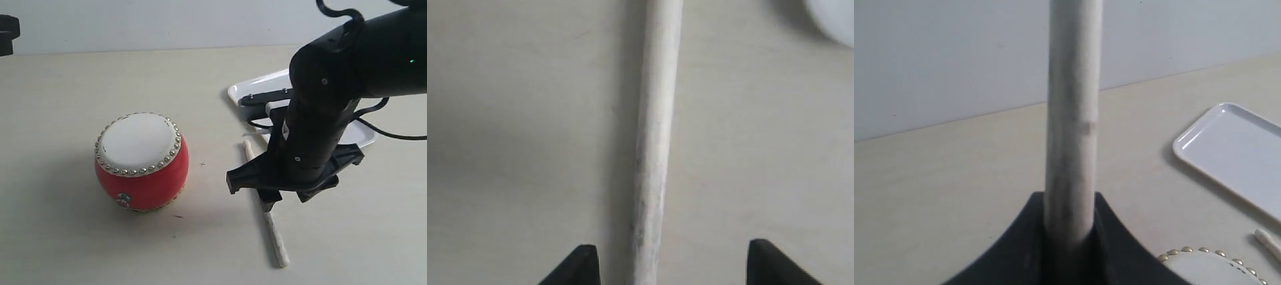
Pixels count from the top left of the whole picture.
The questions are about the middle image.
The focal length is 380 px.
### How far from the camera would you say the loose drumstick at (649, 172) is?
0.172 metres.

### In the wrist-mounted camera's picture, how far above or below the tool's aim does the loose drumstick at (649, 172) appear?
Up: 0.011 metres.

